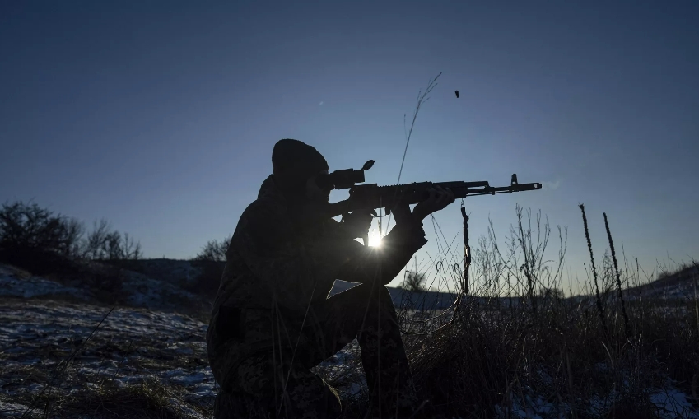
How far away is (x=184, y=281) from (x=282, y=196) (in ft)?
69.3

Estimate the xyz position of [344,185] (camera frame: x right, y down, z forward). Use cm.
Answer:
(-3, -17, 301)

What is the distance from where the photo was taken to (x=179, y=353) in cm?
636

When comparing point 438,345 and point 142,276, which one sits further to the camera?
point 142,276

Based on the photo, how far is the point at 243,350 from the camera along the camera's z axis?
227 centimetres

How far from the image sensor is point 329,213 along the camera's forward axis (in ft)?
9.38

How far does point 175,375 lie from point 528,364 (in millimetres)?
3712

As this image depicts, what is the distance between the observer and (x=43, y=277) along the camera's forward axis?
1625cm

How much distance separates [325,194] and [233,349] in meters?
1.13

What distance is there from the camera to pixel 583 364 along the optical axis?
338 cm

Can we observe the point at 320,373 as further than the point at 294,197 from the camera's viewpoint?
Yes

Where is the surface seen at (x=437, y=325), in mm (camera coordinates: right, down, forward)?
(725, 955, 3578)

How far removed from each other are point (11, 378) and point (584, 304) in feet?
18.0

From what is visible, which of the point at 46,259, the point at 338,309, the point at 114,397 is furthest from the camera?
the point at 46,259

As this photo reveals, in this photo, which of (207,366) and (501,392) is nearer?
(501,392)

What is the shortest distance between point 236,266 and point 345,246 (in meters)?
0.76

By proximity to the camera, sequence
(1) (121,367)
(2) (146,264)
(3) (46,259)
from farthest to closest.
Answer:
(2) (146,264)
(3) (46,259)
(1) (121,367)

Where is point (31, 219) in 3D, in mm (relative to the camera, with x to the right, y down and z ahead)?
(-15366, 478, 21031)

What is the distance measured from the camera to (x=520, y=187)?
148 inches

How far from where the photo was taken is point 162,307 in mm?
17203

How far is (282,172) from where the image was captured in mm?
2859

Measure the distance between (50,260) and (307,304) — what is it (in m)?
20.3

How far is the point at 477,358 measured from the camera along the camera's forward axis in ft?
9.50
